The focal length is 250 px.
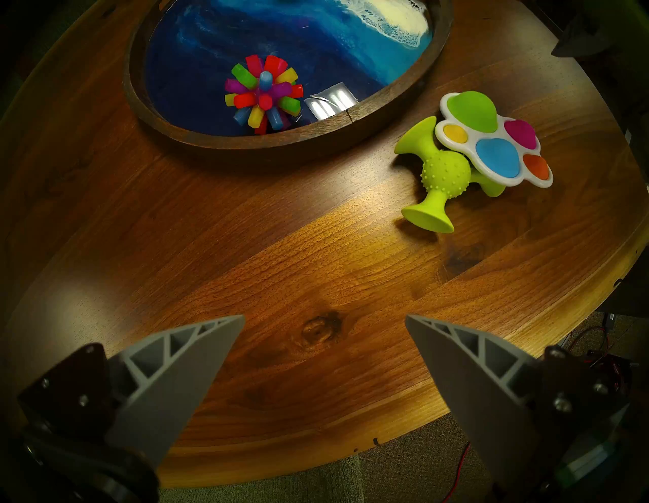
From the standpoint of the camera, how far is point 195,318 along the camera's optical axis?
0.880ft

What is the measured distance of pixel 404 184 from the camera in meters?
0.258

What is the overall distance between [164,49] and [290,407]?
497 mm

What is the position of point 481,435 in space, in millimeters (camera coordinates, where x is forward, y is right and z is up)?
(62, 47, -54)

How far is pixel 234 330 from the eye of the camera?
0.338ft

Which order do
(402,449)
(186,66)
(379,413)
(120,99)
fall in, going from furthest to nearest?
1. (402,449)
2. (120,99)
3. (186,66)
4. (379,413)

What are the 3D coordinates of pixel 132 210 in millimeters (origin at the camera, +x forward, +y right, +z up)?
(282, -241, 53)

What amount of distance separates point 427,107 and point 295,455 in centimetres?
42.2

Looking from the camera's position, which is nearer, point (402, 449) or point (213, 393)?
point (213, 393)

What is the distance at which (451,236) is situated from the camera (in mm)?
251

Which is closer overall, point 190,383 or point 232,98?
point 190,383

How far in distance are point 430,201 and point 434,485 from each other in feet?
4.451

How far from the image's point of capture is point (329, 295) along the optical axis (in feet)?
0.847

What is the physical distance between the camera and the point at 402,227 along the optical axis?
10.07 inches

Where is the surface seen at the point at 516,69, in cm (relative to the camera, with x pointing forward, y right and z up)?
(25.3, 25.3, 24.0)

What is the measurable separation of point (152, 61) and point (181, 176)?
0.194m

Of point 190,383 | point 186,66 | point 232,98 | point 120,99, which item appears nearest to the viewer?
point 190,383

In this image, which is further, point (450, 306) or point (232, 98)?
point (450, 306)

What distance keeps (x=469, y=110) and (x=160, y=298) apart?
399mm

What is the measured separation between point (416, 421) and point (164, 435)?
26.7cm

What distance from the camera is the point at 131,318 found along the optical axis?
0.904ft

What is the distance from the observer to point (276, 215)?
26.7 cm

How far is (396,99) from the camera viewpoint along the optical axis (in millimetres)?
215
